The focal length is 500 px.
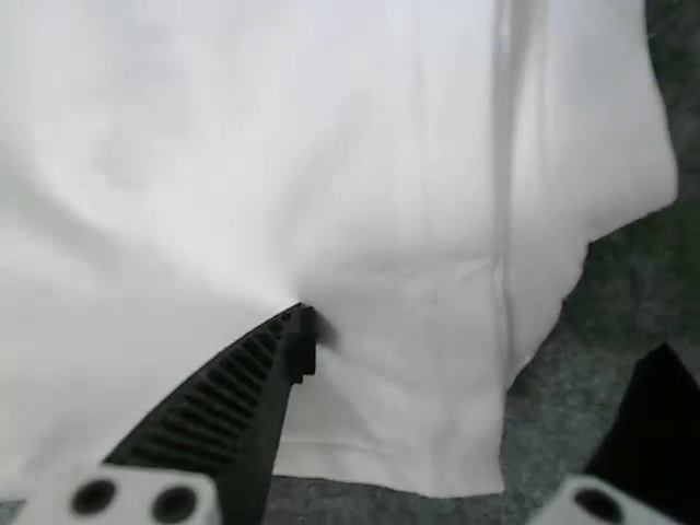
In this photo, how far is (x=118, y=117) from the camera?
12.6cm

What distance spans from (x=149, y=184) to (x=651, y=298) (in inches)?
4.86

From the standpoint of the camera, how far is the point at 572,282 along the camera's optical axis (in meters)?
0.11

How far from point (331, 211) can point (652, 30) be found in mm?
74

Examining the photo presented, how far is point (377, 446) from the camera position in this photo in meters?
0.14

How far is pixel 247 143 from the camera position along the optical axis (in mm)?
121

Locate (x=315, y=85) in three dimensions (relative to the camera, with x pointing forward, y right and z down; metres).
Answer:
(0.114, -0.006, -0.039)

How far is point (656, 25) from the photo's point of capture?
0.09 meters

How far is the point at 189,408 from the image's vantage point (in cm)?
9.2

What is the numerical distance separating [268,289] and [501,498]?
8.4 centimetres

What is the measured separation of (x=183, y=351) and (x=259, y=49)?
0.08 metres

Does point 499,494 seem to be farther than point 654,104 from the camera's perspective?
Yes

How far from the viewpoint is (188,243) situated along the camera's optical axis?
0.434 ft

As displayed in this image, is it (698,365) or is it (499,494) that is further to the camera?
(499,494)

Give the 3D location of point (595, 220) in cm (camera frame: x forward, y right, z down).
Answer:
(10.7, 5.4, -0.8)

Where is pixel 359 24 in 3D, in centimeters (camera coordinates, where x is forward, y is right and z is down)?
(10.7, 0.3, -5.0)

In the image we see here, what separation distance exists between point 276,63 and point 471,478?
4.57 inches

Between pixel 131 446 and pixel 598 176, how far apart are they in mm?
102

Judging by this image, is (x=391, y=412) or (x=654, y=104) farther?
(x=391, y=412)

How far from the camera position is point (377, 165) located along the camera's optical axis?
114 mm

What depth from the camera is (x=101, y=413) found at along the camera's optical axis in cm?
14.4
